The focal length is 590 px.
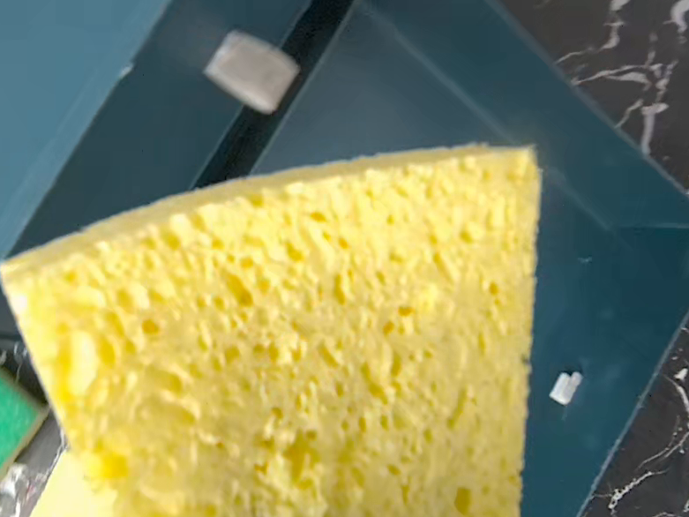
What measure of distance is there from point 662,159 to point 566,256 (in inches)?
3.06

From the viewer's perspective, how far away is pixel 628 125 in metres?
0.366

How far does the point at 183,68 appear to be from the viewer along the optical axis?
5.91 inches

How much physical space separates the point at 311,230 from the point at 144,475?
1.39 inches

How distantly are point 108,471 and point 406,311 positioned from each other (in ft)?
0.145

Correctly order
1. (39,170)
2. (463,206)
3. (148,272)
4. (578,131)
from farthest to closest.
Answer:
(578,131), (39,170), (463,206), (148,272)

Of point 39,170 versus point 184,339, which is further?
point 39,170

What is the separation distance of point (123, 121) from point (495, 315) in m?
0.095

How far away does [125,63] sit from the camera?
0.128 m

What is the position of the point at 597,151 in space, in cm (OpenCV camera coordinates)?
(11.6, -4.7, 29.9)

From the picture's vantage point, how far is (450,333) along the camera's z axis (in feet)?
0.298

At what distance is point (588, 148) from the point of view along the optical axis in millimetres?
302

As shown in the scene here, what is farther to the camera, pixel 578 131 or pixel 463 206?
pixel 578 131

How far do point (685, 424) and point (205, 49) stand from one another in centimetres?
31.0

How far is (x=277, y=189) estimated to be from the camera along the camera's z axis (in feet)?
0.241

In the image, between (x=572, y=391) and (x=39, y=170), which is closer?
(x=39, y=170)

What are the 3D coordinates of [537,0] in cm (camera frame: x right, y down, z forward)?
(11.3, -14.6, 37.8)

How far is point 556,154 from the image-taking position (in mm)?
322

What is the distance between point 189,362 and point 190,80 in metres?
0.105

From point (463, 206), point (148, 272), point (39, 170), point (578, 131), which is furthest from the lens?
point (578, 131)

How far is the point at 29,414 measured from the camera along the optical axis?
31.4cm

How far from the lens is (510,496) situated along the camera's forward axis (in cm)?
10.6

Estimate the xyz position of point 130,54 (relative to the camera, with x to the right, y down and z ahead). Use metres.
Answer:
(-0.049, -0.043, 0.129)
